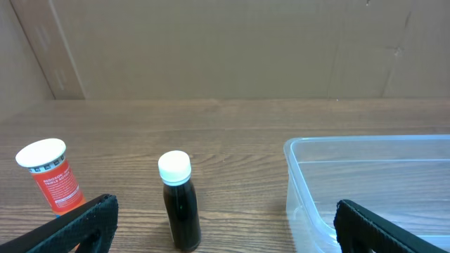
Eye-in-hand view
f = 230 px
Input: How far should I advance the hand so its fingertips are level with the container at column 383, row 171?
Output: About 6.0 in along the axis.
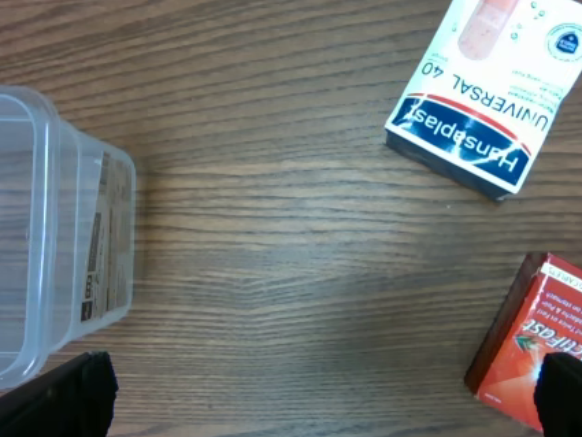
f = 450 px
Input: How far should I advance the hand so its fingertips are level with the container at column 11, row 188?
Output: About 8.2 in along the axis.
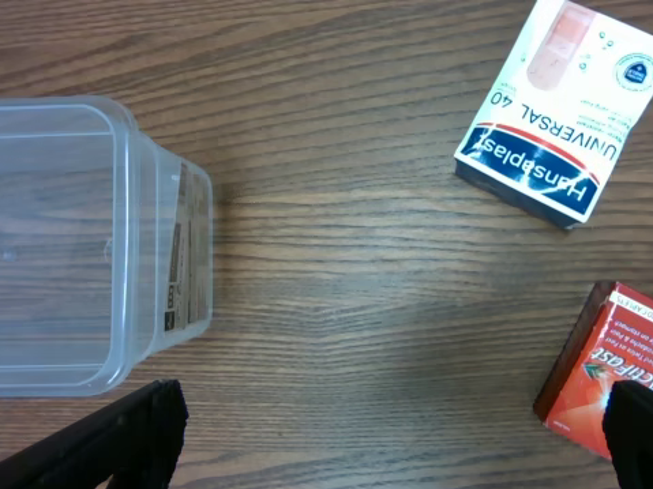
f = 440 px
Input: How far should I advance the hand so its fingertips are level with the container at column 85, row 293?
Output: About 7.2 in along the axis.
